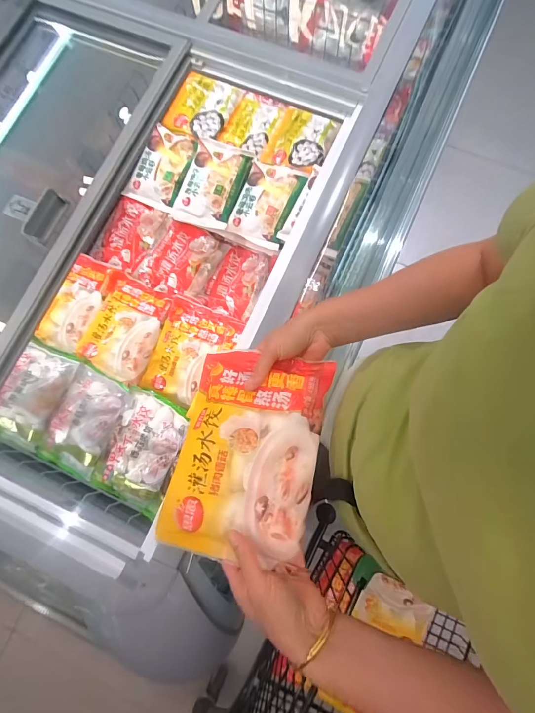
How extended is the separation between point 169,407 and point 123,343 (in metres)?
0.191

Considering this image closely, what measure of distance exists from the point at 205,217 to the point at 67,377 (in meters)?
0.529

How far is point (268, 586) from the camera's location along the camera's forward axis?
12.47 inches

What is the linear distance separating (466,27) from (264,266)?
0.936m

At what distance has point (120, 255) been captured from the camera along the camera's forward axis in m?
0.952

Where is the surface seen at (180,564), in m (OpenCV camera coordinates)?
(-0.108, 0.259, 0.431)

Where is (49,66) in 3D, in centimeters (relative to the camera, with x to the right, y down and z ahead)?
(-43.1, -57.3, 68.4)

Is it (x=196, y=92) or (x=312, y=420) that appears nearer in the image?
(x=312, y=420)

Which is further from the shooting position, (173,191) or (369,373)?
(173,191)

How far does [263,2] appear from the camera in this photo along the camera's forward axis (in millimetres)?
1019

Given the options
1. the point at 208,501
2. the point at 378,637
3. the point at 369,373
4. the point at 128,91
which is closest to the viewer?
the point at 378,637

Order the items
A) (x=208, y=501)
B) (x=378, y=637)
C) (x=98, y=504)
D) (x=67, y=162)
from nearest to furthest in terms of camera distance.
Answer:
1. (x=378, y=637)
2. (x=208, y=501)
3. (x=98, y=504)
4. (x=67, y=162)

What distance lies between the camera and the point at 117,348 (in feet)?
2.639

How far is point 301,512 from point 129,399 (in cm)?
54.0

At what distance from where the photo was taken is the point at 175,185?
95.0 centimetres

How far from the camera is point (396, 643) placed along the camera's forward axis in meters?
0.304

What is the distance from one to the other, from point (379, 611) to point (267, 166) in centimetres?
108.0

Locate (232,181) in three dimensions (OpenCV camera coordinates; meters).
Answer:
(-0.091, -0.459, 0.908)

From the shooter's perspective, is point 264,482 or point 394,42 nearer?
point 264,482

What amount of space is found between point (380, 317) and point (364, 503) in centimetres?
20.5

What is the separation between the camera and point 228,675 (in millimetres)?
1057

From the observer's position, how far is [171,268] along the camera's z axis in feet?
3.066

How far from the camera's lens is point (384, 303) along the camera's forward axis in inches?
15.79
